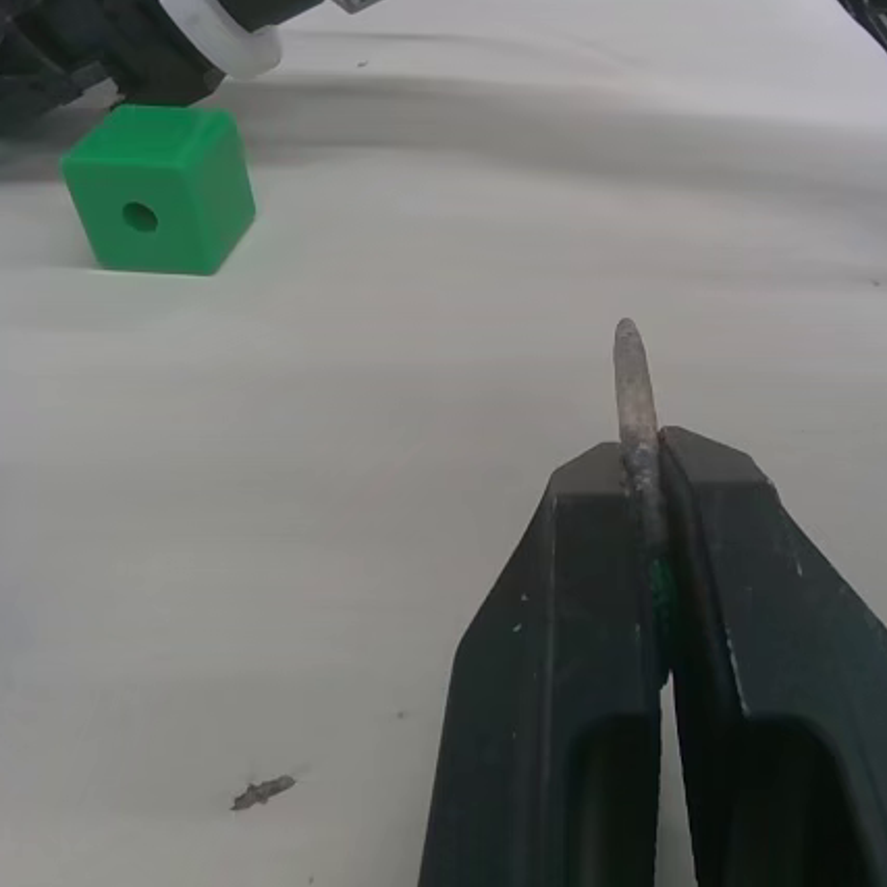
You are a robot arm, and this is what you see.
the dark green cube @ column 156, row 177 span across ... 3.9 cm.
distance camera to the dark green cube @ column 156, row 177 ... 17.4 cm.
